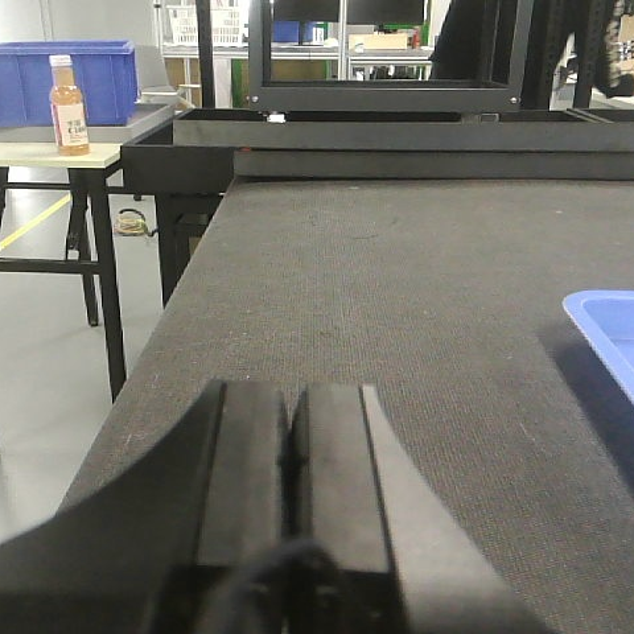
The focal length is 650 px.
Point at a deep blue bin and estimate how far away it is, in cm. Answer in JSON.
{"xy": [17, 90], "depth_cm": 128.4}
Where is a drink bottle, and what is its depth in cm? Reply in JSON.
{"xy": [68, 106], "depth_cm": 115.6}
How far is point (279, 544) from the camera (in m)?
0.075
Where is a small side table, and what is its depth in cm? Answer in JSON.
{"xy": [13, 156], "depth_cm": 122.5}
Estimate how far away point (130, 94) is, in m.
1.343
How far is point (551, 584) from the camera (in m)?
0.274
